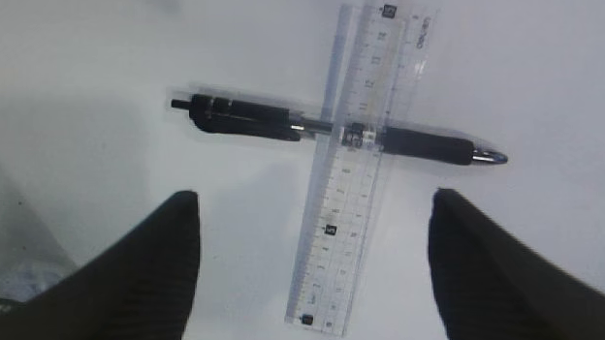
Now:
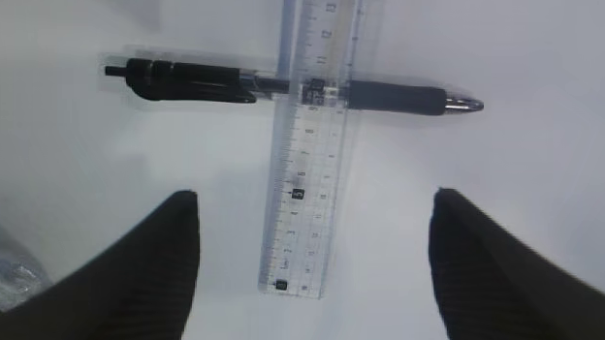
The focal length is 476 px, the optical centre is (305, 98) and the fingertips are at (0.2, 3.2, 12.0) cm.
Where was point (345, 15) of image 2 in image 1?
[387, 67]
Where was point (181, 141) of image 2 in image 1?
[229, 172]
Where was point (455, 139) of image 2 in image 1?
[480, 189]
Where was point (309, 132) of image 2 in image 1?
[346, 171]
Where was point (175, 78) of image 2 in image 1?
[231, 114]
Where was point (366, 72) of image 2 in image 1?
[401, 120]
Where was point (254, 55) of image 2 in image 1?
[302, 98]
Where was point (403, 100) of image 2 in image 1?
[434, 148]
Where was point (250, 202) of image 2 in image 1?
[285, 235]
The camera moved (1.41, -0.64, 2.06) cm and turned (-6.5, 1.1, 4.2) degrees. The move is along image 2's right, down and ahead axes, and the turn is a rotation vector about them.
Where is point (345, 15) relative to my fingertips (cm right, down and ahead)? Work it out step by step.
In image 1: (387, 67)
Lens distortion: small
Without the rotation = (387, 67) rotated by (6.5, -1.1, -4.2) degrees = (374, 7)
Parallax in x = 374 - 345 = 29 px
Pixels from centre = 374 - 305 = 69 px
Depth = (focal length × move right - pixels from centre × move ahead) / parallax = (476 × 1.41 - 69 × 2.06) / 29 = (671.16 - 142.14) / 29 = 529.02 / 29 = 18.2 cm
Right of the camera = (x - centre x) × depth / focal length = (345 - 305) × 18.2 / 476 = 1.5 cm
Down from the camera = (y - centre y) × depth / focal length = (15 - 98) × 18.2 / 476 = -3.2 cm
Offset = (right, down, depth) - fingertips = (1.5, -3.2, 18.2) - (0.2, 3.2, 12.0) = (1.3, -6.4, 6.2) cm
Would the fingertips close on that exact spot? no
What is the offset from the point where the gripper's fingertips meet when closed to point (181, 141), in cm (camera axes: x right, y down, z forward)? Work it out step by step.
In image 1: (229, 172)
Lens distortion: small
Without the rotation = (229, 172) rotated by (6.5, -1.1, -4.2) degrees = (224, 123)
Parallax in x = 224 - 181 = 43 px
Pixels from centre = 224 - 305 = -81 px
Depth = (focal length × move right - pixels from centre × move ahead) / parallax = (476 × 1.41 - (-81) × 2.06) / 43 = (671.16 - (-166.86)) / 43 = 838.02 / 43 = 19.5 cm
Right of the camera = (x - centre x) × depth / focal length = (181 - 305) × 19.5 / 476 = -5.1 cm
Down from the camera = (y - centre y) × depth / focal length = (141 - 98) × 19.5 / 476 = 1.8 cm
Offset = (right, down, depth) - fingertips = (-5.1, 1.8, 19.5) - (0.2, 3.2, 12.0) = (-5.3, -1.4, 7.5) cm
Would the fingertips close on that exact spot? no
